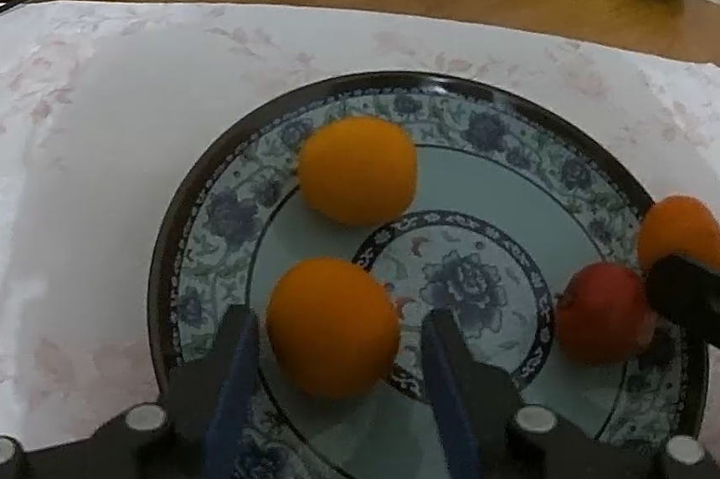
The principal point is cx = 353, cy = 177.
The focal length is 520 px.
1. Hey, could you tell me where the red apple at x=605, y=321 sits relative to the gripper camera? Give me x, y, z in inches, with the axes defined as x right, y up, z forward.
(3.0, -1.5, 5.0)
